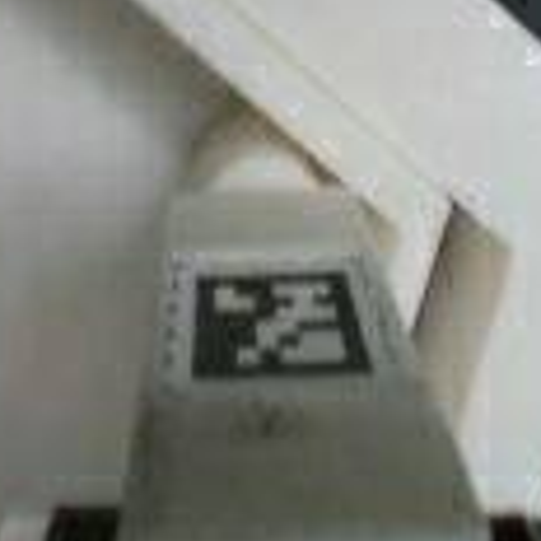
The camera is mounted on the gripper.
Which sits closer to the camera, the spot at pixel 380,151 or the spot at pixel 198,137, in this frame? The spot at pixel 380,151
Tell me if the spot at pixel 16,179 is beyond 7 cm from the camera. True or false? True
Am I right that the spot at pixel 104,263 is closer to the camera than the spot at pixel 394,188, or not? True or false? False
